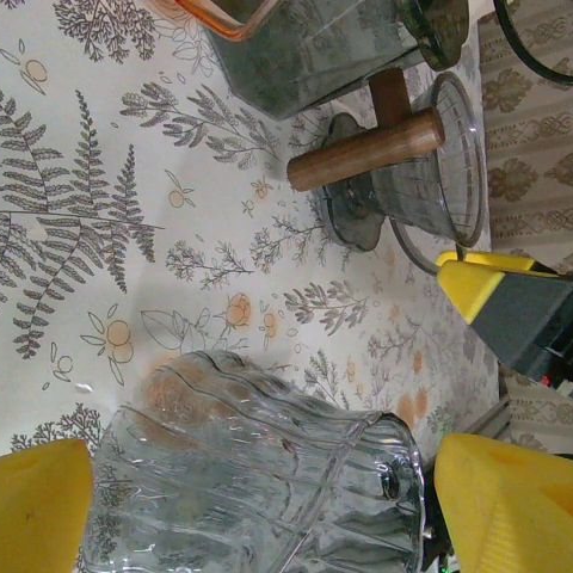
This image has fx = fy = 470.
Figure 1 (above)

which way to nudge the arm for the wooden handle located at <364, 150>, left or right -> Right.
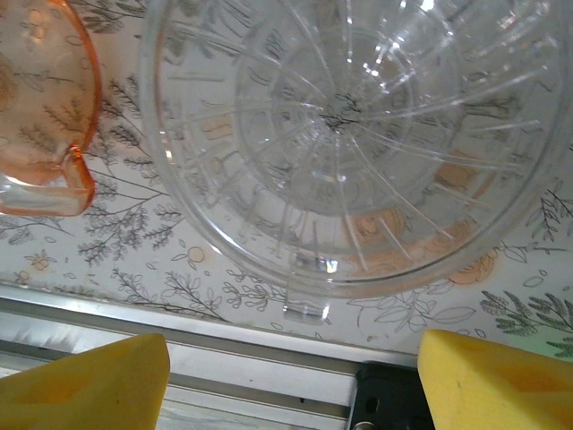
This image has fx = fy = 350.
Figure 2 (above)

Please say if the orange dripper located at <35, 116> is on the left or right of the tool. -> Left.
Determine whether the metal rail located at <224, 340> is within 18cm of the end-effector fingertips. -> Yep.
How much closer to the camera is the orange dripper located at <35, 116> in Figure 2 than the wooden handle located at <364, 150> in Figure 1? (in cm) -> 4.6cm.
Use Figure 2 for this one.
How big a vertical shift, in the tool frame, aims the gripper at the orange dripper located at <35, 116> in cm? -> 4.1cm up.
